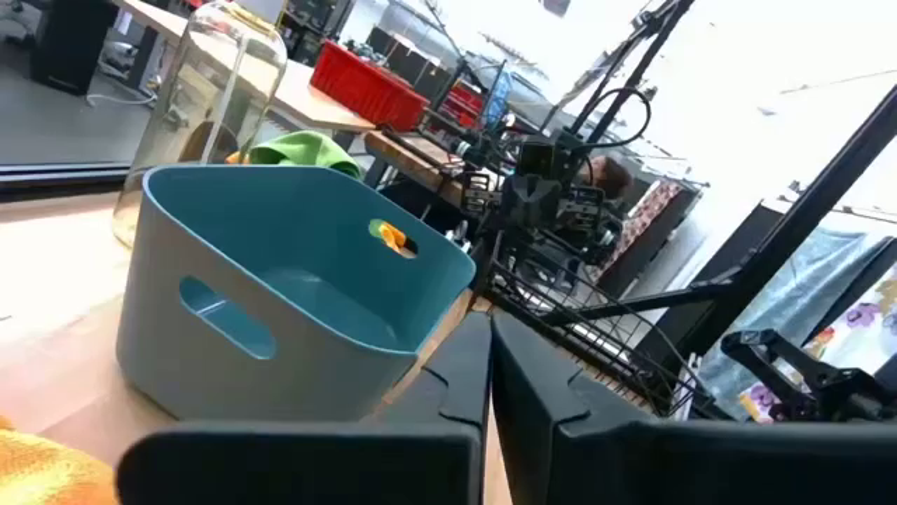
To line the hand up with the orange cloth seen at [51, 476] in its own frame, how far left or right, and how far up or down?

Left: 6.8in, down: 3.6in.

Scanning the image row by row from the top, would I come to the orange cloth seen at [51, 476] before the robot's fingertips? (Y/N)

N.

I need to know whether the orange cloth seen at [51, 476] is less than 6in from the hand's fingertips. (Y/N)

N.

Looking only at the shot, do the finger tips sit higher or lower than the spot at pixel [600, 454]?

Higher.

